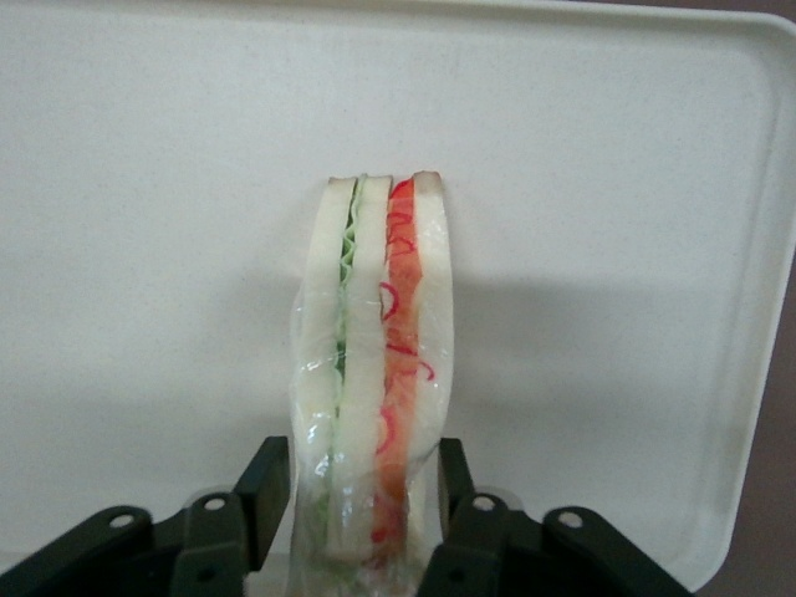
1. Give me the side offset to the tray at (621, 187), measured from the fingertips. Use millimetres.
right 104 mm
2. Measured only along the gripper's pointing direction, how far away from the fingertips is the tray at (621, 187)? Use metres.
0.05 m
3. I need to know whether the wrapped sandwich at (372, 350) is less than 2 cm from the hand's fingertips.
no
